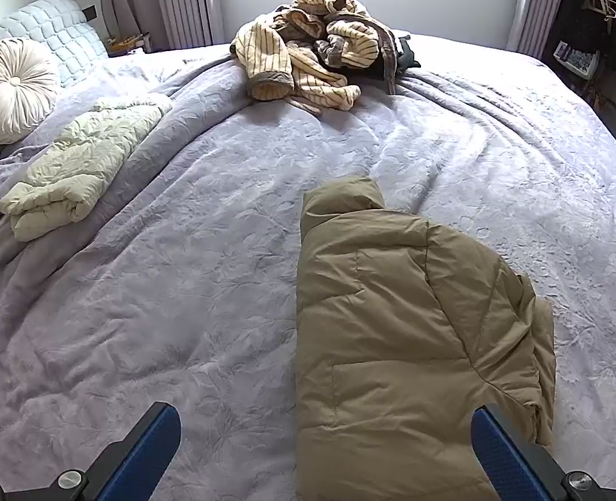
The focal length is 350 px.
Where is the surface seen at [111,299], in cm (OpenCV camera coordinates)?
(-32.5, 7.0, 50.8)

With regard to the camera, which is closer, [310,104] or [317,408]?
[317,408]

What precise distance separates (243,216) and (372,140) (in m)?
0.32

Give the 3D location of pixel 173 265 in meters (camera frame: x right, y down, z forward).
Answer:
(-0.220, 0.020, 0.541)

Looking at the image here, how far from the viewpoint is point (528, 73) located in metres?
0.98

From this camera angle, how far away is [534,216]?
0.56m

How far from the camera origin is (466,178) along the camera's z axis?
627 millimetres

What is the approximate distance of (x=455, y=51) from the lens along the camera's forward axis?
1.06 m

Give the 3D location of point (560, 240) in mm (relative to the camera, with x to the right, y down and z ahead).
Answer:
(461, -36, 525)

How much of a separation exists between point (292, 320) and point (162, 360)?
0.19 m

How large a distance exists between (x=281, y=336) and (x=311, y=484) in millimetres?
197

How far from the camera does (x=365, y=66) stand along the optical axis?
738 millimetres

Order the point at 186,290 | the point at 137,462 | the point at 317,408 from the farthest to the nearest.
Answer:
the point at 186,290
the point at 317,408
the point at 137,462

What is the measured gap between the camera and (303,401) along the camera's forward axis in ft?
1.00

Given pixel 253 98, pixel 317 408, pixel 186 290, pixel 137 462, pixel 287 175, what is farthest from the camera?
pixel 253 98

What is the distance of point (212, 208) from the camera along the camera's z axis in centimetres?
61.2

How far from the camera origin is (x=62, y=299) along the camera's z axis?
0.52 metres

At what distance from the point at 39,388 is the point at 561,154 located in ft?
3.94

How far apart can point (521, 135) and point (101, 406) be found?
1016 mm

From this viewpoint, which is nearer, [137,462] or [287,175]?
[137,462]

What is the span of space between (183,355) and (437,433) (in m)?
0.33

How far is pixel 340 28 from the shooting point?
0.68m

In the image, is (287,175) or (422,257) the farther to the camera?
(287,175)
